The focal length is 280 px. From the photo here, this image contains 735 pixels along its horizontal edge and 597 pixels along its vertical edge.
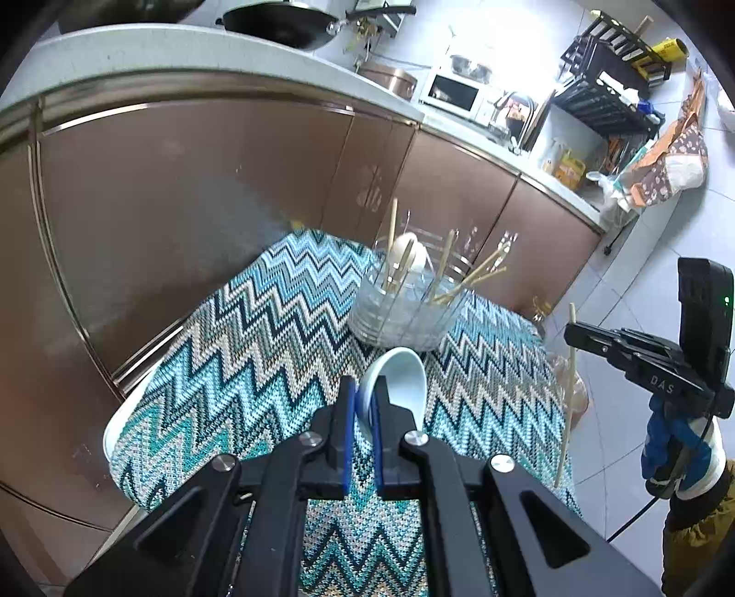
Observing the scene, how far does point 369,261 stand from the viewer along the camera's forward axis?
0.549 m

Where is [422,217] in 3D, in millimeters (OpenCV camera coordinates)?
(254, -391, 1143)

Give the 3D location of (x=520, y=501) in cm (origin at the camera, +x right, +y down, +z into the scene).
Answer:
(3.8, 4.7, 4.9)

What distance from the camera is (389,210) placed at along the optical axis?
1205 mm

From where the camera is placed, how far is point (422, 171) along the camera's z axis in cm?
103.9

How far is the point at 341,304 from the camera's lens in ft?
1.412

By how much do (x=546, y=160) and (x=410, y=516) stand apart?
1677 millimetres

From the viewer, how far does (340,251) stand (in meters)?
0.540

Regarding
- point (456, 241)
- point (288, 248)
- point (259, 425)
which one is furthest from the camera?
point (456, 241)

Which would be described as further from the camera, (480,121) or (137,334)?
(480,121)

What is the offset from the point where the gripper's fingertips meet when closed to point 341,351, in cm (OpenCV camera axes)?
(-2.8, 1.9, 23.0)

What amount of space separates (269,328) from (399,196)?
973 millimetres

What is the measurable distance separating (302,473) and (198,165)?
1.051ft

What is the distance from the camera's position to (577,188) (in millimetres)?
1110

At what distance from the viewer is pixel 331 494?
0.066 meters

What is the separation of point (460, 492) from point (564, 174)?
168.1 centimetres

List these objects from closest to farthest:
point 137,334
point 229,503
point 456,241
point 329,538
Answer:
point 229,503 → point 329,538 → point 137,334 → point 456,241

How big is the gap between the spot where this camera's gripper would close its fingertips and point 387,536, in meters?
0.193

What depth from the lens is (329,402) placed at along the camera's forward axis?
300mm

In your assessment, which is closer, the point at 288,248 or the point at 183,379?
the point at 183,379

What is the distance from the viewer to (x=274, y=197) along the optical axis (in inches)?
16.69

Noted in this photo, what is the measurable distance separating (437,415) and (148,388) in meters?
0.338

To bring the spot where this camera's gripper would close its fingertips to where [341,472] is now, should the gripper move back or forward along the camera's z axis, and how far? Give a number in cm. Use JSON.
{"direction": "back", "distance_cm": 6.2}

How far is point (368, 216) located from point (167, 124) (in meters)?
0.868

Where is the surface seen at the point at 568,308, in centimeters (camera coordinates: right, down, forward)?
(86.5, -0.3, 96.6)

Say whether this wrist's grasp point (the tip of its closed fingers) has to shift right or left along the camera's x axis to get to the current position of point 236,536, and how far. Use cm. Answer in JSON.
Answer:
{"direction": "left", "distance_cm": 3.3}
